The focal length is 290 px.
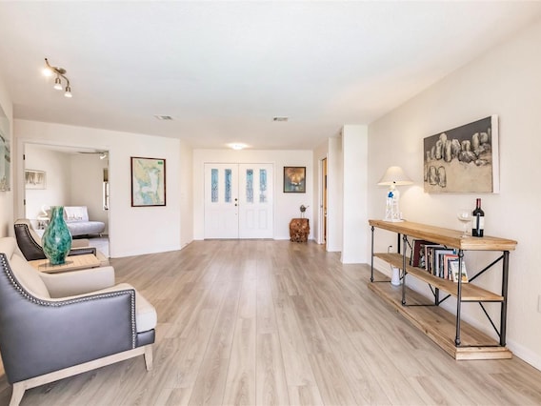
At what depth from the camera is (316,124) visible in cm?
462

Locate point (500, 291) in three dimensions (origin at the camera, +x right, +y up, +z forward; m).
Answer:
(1.75, -0.67, 2.17)

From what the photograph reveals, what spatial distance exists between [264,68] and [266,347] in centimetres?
234

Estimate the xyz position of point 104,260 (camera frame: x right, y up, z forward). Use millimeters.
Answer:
(-1532, -530, 2654)

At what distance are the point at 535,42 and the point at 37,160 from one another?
354 inches

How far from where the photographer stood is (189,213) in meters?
6.86

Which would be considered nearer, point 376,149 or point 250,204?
point 376,149

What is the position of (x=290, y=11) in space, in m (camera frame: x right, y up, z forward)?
(0.12, 1.20, 1.79)

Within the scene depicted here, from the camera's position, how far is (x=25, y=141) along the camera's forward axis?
4492mm

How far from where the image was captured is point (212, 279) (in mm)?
3922

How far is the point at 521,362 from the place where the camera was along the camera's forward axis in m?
1.98

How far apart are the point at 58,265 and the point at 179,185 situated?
362 centimetres

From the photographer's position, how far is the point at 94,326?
168 cm

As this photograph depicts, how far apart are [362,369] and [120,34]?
2867 millimetres

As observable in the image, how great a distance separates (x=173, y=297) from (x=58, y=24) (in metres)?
2.63

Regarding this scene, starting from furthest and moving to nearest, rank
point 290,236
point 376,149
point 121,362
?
point 290,236 > point 376,149 > point 121,362

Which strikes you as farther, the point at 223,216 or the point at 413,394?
the point at 223,216

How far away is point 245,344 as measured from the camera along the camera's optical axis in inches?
88.0

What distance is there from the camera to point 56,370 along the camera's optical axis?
5.26ft

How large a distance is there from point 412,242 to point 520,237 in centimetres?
113

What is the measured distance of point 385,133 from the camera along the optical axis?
13.4 feet

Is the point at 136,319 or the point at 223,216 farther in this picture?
the point at 223,216

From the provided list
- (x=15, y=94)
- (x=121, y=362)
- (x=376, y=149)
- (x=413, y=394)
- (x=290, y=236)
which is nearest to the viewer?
(x=413, y=394)
